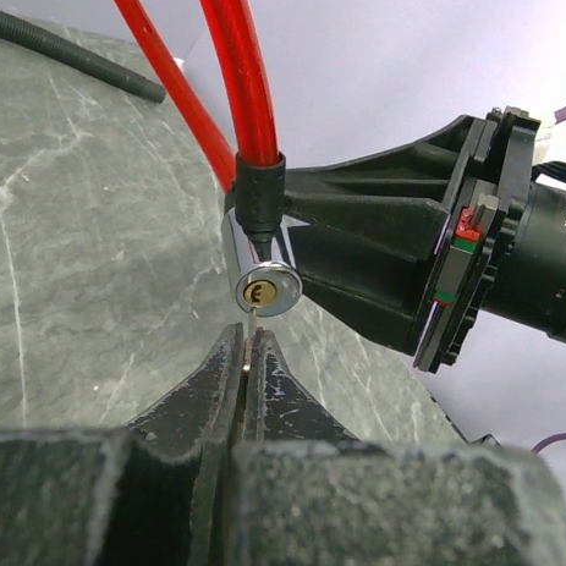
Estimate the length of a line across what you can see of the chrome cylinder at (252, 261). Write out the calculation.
True size ≈ 2.3 cm
Edges: (226, 267), (292, 254)
Apparent size = √((292 - 226)² + (267 - 254)²) = 67 px
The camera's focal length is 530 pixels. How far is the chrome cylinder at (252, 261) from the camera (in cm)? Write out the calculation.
Depth = focal length × true size / apparent size = 530 × 2.3 / 67 = 18.2 cm
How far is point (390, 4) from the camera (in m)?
0.643
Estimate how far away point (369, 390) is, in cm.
57.0
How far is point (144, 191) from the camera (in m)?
0.544
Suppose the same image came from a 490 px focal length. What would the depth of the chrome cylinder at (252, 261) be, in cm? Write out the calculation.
Depth = focal length × true size / apparent size = 490 × 2.3 / 67 = 16.8 cm
